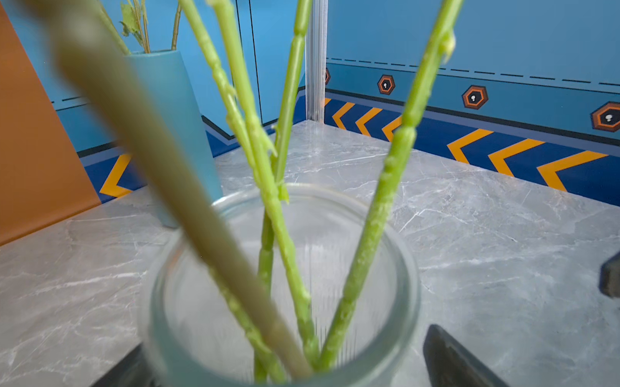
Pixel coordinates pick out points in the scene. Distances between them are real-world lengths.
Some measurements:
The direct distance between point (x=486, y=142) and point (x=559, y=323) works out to 394 mm.
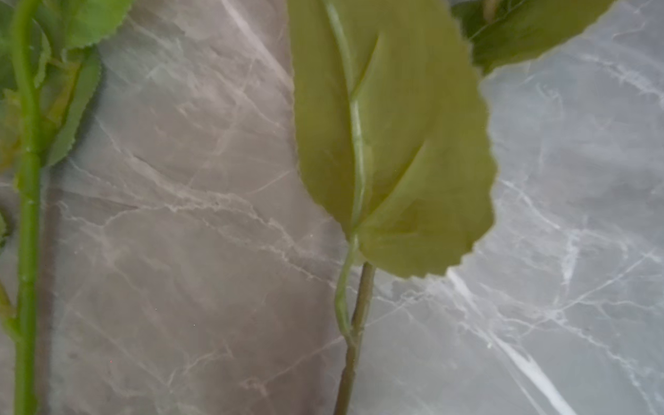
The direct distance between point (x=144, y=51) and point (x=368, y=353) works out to 127 mm.
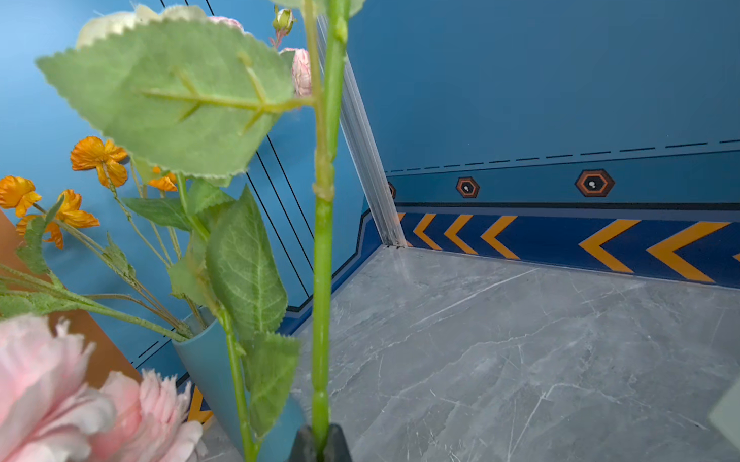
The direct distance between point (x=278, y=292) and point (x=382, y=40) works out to 620 mm.
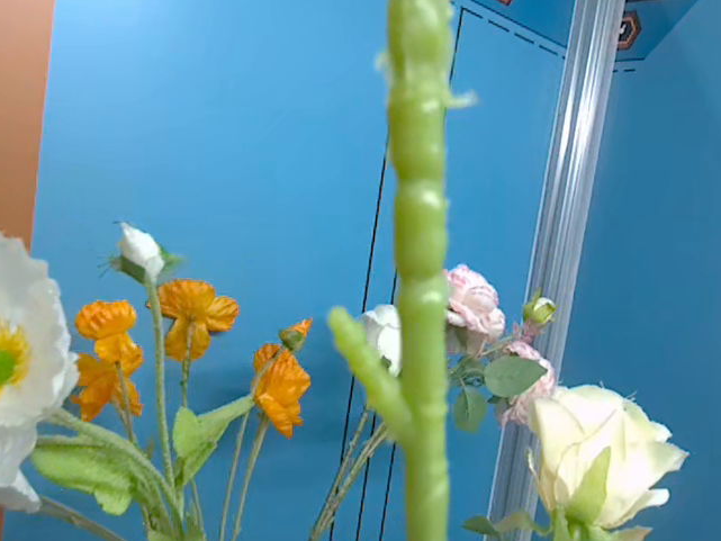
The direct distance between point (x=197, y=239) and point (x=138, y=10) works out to 172 mm.
